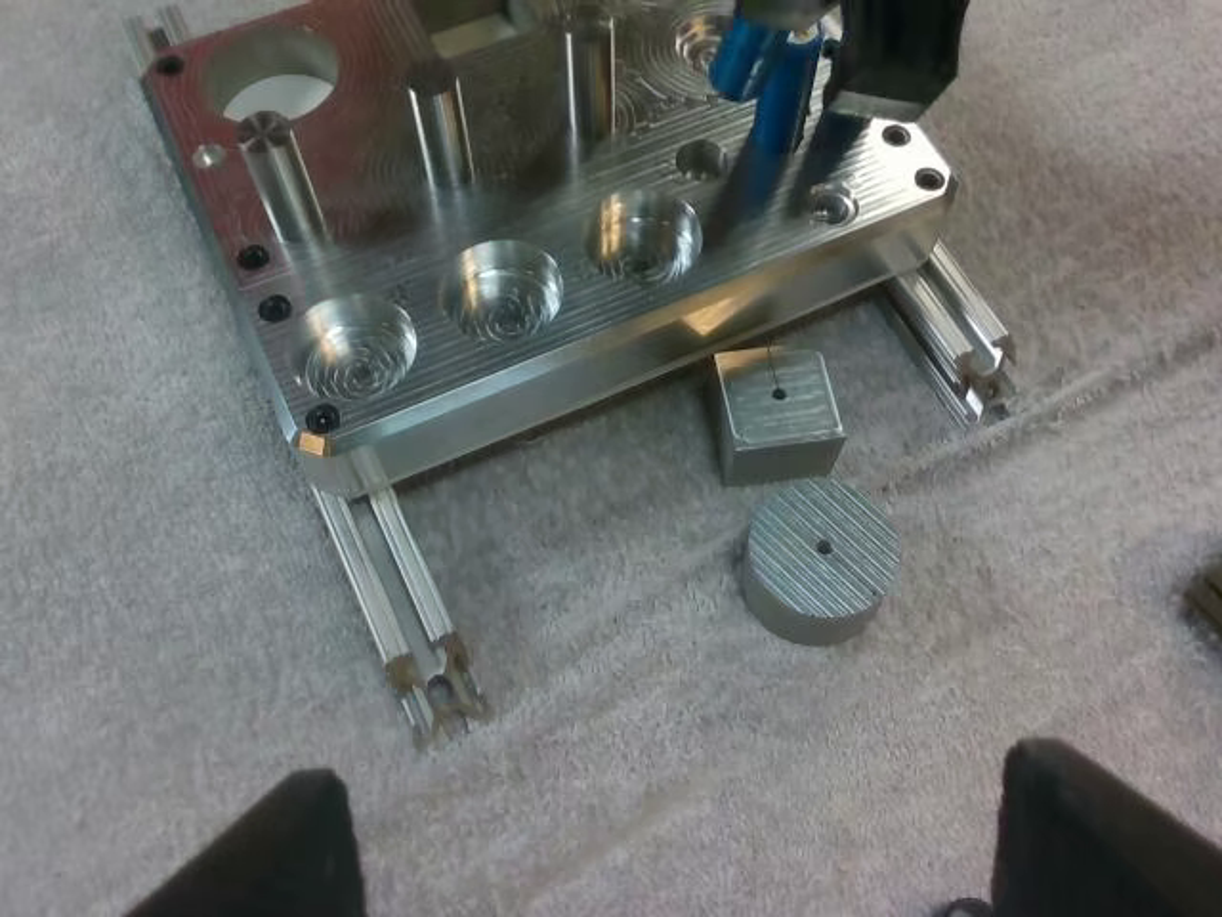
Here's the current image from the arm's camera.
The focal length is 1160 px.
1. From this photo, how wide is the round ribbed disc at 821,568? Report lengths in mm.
49 mm.
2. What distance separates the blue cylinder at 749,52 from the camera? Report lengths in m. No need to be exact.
0.34 m.
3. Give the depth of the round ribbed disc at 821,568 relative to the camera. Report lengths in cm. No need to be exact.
37 cm.
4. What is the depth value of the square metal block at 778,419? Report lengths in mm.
398 mm.
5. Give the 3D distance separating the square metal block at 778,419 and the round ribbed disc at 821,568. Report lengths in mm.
56 mm.
